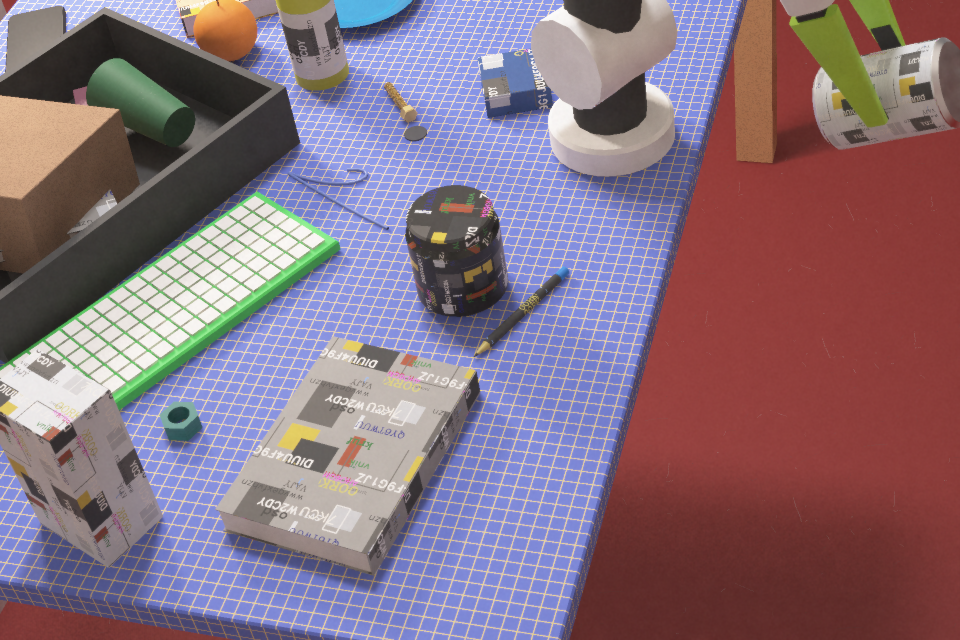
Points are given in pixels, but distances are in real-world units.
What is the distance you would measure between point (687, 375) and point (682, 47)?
1.000m

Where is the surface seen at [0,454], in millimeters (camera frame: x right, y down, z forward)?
(-437, 122, 1475)

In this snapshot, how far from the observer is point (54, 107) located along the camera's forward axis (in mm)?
1684

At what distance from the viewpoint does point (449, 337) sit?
1.509 m

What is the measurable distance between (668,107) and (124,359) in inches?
23.64

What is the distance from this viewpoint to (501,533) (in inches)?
52.62

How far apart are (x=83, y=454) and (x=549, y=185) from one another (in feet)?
1.908

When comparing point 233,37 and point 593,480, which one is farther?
point 233,37

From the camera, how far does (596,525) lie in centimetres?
134.5

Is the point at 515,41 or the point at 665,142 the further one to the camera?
the point at 515,41

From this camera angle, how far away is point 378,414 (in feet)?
4.626

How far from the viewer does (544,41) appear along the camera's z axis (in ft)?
5.196

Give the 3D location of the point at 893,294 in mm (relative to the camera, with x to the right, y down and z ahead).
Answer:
(708, -44, 2772)

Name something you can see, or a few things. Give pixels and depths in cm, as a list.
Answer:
- keyboard [187, 298]: 156.9 cm

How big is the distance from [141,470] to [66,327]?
0.268m

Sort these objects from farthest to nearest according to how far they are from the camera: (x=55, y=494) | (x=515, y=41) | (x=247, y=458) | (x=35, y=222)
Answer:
1. (x=515, y=41)
2. (x=35, y=222)
3. (x=247, y=458)
4. (x=55, y=494)

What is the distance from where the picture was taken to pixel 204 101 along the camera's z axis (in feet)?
5.963

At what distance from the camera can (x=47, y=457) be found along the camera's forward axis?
1278 millimetres
